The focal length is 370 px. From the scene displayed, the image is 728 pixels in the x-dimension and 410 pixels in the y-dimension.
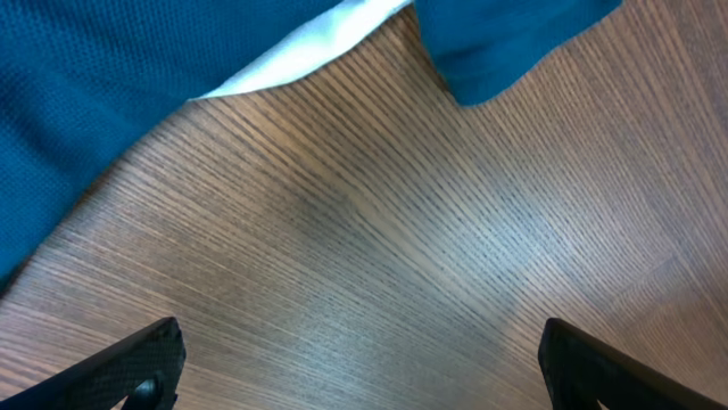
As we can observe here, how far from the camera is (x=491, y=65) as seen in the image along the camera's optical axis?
10.1 cm

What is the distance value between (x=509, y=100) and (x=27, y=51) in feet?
0.45

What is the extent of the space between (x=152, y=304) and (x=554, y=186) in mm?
170

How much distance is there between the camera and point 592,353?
0.244 ft

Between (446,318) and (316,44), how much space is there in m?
0.14

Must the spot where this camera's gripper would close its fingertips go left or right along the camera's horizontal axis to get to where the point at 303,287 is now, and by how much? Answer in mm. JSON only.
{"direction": "left", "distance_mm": 25}

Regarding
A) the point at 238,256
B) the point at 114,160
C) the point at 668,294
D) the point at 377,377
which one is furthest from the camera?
the point at 668,294

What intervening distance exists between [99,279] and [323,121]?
9.8 cm

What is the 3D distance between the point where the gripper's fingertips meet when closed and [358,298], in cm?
6.7

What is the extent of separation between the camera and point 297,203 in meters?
0.13

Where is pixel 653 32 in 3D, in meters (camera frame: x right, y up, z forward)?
(0.107, 0.065, 0.136)

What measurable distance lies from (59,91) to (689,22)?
0.671 ft

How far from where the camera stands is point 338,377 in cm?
18.2

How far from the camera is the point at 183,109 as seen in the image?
0.367 ft

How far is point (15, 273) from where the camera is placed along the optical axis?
0.12 m

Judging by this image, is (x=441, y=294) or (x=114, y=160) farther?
(x=441, y=294)

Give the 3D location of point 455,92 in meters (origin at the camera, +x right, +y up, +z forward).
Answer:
(0.029, 0.036, 0.118)

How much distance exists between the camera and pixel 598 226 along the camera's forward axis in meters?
0.18

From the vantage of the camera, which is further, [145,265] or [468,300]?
[468,300]

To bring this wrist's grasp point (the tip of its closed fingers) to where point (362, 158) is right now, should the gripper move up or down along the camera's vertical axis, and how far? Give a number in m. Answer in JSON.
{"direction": "up", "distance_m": 0.051}

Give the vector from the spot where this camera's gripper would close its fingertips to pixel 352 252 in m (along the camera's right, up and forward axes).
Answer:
(-0.005, 0.015, 0.054)

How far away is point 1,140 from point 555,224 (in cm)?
19.2

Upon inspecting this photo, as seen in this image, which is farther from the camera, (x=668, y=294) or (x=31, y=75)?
(x=668, y=294)

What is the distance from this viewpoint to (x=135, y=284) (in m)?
0.13

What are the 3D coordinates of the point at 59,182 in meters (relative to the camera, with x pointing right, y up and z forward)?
(-0.080, 0.006, 0.096)

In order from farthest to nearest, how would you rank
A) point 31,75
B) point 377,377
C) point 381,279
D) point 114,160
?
point 377,377 > point 381,279 > point 114,160 > point 31,75

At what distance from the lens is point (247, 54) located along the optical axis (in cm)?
9.5
